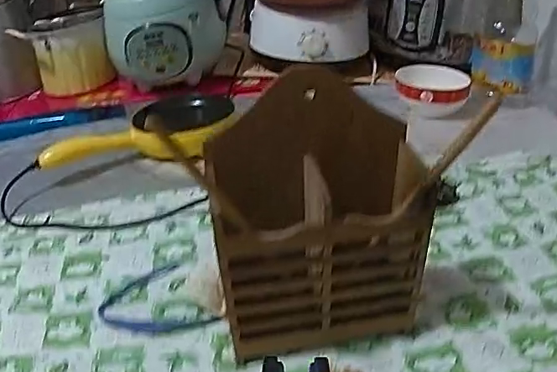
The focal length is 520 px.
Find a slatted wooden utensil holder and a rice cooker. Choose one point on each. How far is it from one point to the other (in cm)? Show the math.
Slatted wooden utensil holder: at (324, 154), depth ~ 35.7 cm
Rice cooker: at (160, 18), depth ~ 77.9 cm
Gap in the image plane ~ 39.5 cm
Depth gap = 77.9 - 35.7 = 42.2 cm
Total distance = sqrt(gap in the image plane**2 + depth gap**2) = sqrt(39.5**2 + 42.2**2) = 57.8 cm
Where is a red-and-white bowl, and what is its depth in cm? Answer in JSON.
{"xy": [430, 90], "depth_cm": 72.7}
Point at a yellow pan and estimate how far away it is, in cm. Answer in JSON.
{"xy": [193, 120], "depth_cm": 67.8}
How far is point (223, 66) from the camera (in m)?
0.94
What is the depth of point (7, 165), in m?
0.71
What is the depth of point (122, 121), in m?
0.81
